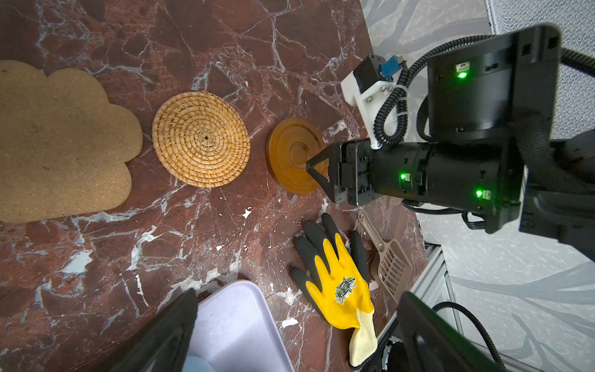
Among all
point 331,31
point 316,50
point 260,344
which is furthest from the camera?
point 331,31

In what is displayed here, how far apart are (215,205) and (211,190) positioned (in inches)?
0.67

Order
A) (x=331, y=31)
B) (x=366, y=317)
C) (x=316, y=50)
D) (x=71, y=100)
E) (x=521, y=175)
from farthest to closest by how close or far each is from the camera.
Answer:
(x=331, y=31) > (x=316, y=50) > (x=366, y=317) > (x=71, y=100) > (x=521, y=175)

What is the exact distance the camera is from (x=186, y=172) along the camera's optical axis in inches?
9.14

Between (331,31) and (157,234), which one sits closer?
(157,234)

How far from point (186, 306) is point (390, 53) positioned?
2.050 feet

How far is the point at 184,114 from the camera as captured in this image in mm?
236

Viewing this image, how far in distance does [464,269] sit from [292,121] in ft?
1.96

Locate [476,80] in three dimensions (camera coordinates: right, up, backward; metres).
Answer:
(0.118, 0.064, -0.137)

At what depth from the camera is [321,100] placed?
36.7cm

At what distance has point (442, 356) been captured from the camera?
0.07 metres

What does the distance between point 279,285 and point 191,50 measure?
0.30 meters

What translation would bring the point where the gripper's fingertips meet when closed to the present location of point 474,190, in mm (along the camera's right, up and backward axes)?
(140, 47, -68)

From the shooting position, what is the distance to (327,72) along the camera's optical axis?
382mm

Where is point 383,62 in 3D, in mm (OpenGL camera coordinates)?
(95, 126, -229)

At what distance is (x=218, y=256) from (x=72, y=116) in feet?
0.60

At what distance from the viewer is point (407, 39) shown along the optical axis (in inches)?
19.08

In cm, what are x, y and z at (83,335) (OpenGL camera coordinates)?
(-18.4, -12.1, -18.0)

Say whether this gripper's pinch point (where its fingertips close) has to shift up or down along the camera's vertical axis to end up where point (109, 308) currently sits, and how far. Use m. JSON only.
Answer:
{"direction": "down", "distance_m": 0.054}

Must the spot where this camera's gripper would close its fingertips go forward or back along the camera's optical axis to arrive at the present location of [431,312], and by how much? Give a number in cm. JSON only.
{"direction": "back", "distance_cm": 1.7}

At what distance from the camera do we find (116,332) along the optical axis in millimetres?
192

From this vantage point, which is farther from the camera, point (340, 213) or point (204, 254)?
point (340, 213)

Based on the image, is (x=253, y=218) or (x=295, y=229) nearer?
(x=253, y=218)

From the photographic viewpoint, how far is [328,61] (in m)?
0.39

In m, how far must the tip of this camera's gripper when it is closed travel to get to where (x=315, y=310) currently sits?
0.26

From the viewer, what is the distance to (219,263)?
248 mm

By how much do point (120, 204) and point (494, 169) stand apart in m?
0.32
